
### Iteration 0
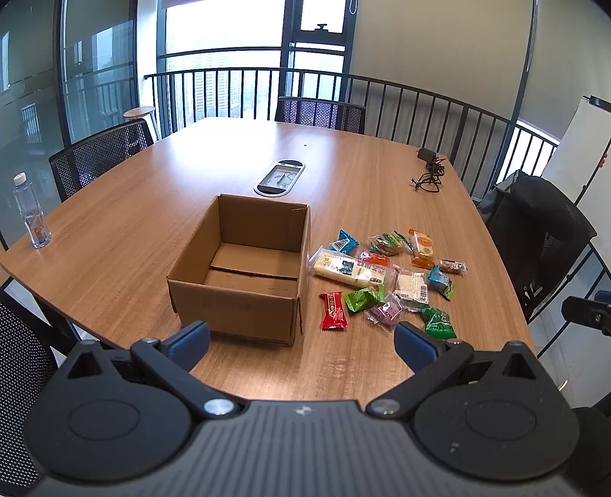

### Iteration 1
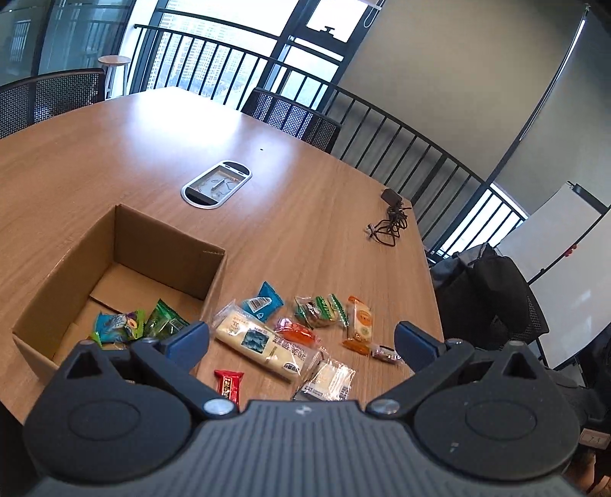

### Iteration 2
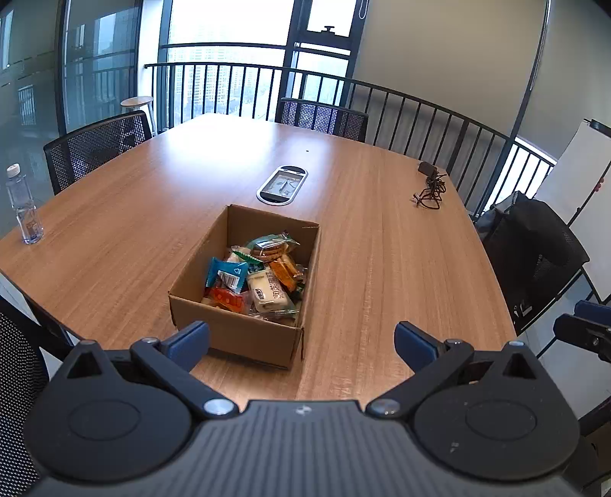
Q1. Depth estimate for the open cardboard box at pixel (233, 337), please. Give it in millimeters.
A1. 306 millimeters

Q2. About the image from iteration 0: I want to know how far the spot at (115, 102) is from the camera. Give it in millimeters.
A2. 1798 millimeters

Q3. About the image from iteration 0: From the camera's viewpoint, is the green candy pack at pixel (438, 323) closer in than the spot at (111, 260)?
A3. Yes

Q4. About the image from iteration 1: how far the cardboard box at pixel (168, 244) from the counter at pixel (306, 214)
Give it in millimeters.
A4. 399 millimeters

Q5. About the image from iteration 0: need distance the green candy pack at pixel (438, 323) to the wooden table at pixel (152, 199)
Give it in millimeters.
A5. 664 millimeters

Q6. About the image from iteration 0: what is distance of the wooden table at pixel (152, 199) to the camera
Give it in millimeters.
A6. 624 millimeters

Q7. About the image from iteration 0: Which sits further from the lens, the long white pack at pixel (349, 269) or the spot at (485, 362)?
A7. The long white pack at pixel (349, 269)

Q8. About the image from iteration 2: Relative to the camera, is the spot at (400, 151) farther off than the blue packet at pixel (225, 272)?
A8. Yes

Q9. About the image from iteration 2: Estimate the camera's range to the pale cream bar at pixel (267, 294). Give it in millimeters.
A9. 365 millimeters

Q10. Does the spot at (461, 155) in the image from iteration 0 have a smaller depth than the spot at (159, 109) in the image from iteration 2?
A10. Yes

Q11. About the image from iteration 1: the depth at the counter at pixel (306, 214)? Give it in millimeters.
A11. 663 millimeters

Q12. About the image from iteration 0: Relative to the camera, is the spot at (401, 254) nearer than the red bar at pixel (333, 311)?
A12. No

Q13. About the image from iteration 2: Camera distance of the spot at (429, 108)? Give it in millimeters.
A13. 1619 millimeters

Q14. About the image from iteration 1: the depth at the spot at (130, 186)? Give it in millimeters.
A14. 464 millimeters

